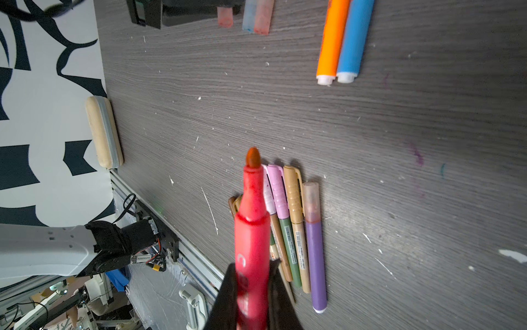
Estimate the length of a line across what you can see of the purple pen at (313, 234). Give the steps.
True size: about 13.1 cm
Edge pixels: (310, 182), (319, 313)
Size in pixels = sqrt((319 - 310)^2 + (313 - 182)^2) = 131 px
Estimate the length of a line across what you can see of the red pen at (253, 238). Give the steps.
True size: about 1.4 cm
Edge pixels: (235, 239), (269, 238)
Size in pixels = sqrt((269 - 235)^2 + (239 - 238)^2) = 34 px
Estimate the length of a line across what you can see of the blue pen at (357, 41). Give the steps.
True size: about 1.5 cm
Edge pixels: (344, 38), (365, 43)
Size in pixels = sqrt((365 - 344)^2 + (43 - 38)^2) = 22 px
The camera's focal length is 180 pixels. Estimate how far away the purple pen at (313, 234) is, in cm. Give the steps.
Depth = focal length * true size / size in pixels = 180 * 13.1 / 131 = 18.0 cm
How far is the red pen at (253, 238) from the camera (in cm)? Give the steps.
Depth = focal length * true size / size in pixels = 180 * 1.4 / 34 = 7.4 cm
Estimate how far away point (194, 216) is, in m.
0.343
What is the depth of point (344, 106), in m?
0.157
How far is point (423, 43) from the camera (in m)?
0.121
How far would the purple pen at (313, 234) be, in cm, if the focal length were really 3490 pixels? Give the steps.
Depth = focal length * true size / size in pixels = 3490 * 13.1 / 131 = 349.0 cm
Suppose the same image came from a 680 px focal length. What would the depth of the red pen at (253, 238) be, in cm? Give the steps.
Depth = focal length * true size / size in pixels = 680 * 1.4 / 34 = 28.0 cm
